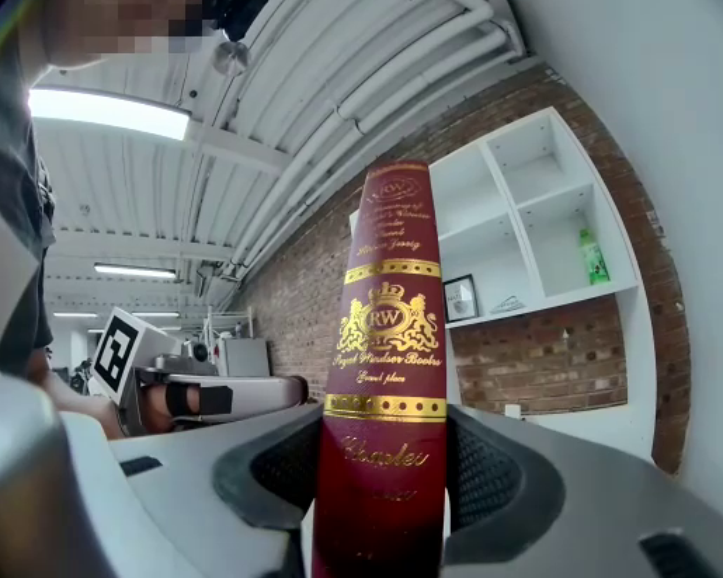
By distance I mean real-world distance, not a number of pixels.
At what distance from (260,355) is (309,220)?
1702 millimetres

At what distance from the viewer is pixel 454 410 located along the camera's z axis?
7.4cm

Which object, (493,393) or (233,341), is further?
(233,341)

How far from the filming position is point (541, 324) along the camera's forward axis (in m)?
0.67

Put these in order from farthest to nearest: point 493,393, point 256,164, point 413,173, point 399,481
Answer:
point 256,164 > point 493,393 > point 413,173 > point 399,481

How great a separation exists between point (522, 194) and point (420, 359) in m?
1.00

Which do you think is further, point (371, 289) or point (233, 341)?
point (233, 341)

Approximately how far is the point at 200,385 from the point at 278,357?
2565 millimetres

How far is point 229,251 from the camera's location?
308.5 cm

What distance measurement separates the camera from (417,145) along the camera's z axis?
120.7 centimetres

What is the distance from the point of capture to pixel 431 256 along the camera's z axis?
97 millimetres

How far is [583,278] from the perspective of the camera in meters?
0.52

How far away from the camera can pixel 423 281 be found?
0.09 metres

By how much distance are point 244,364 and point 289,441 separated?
2.74 meters

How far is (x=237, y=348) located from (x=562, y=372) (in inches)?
112.75

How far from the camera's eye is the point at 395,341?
3.13 inches

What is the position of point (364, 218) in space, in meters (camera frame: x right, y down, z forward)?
(0.001, -0.040, 0.119)

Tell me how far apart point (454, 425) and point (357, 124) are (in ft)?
5.07

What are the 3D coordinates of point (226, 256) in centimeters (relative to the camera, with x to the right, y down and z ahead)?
(-207.6, -52.5, 305.1)

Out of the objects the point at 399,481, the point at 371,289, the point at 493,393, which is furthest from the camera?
the point at 493,393

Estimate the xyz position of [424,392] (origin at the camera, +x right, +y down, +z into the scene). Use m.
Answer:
(0.023, 0.038, 0.071)

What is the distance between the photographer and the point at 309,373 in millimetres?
1901

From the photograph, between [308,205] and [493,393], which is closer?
[493,393]
